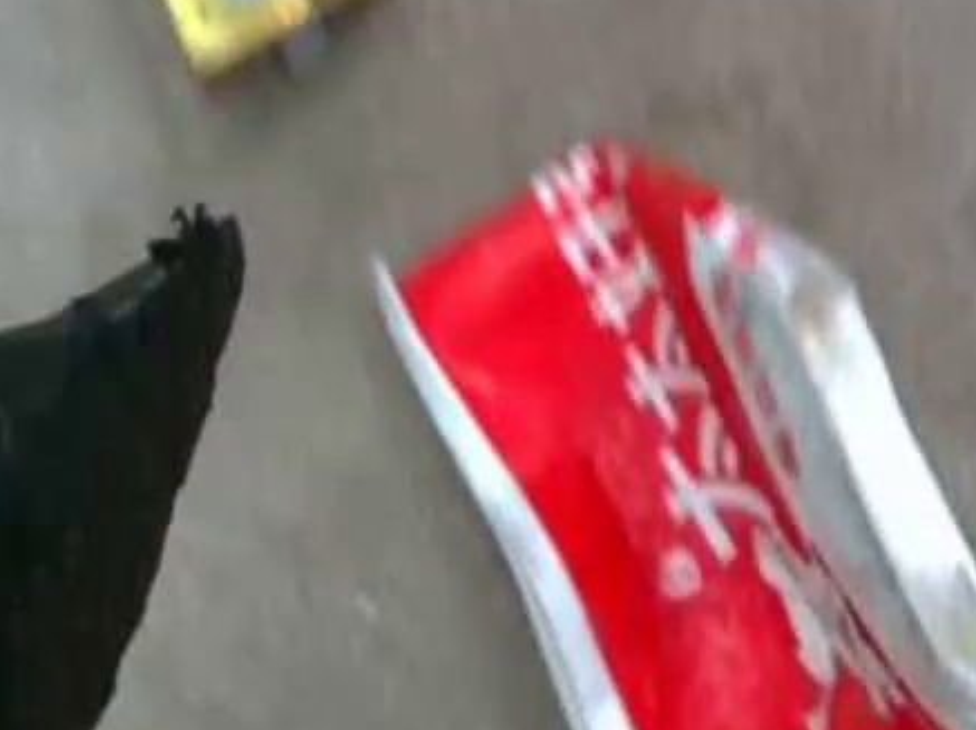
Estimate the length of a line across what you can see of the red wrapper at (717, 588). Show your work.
True span ~ 8.4 cm
Endpoints: (548, 665), (939, 489)
Span in pixels = sqrt((939 - 548)**2 + (665 - 489)**2) = 429 px
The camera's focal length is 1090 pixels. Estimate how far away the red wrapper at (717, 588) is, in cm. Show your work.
Depth = focal length * true span / span in pixels = 1090 * 8.4 / 429 = 21.3 cm
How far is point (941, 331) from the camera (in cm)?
26.6
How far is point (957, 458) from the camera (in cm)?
25.9
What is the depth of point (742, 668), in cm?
22.8
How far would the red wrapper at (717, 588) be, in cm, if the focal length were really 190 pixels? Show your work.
Depth = focal length * true span / span in pixels = 190 * 8.4 / 429 = 3.7 cm
